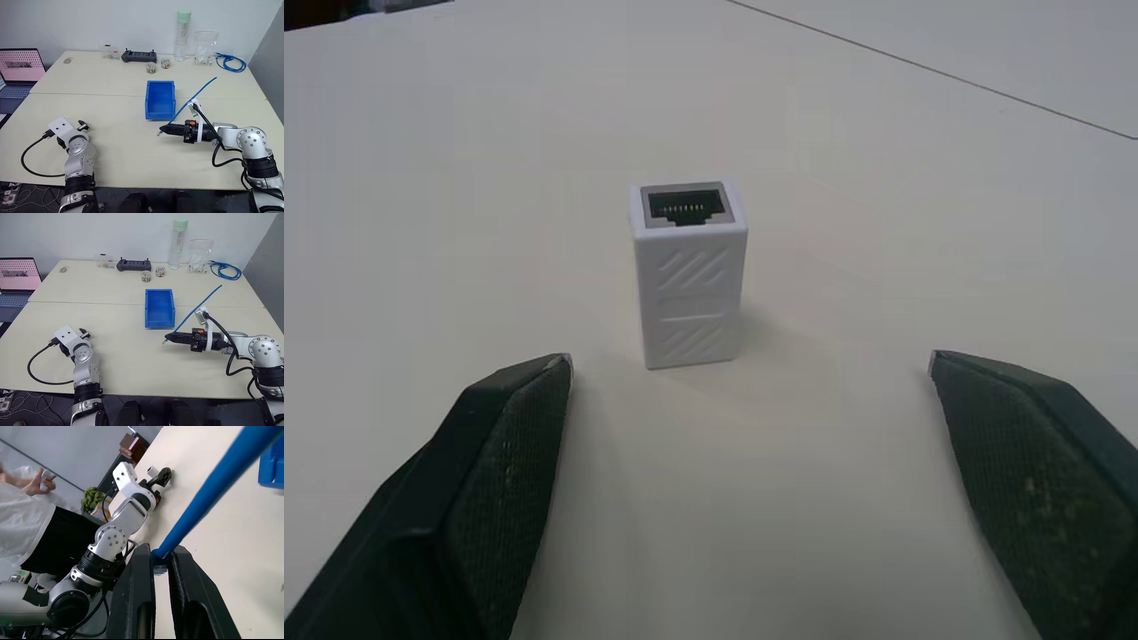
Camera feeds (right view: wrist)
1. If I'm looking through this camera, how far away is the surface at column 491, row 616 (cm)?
6.3
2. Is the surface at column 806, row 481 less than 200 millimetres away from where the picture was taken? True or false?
True.
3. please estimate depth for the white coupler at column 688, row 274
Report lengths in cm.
9.3
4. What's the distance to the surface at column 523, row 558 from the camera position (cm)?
7.2
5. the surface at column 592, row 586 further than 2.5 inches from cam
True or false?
True.
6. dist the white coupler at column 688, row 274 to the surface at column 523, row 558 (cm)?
5.1
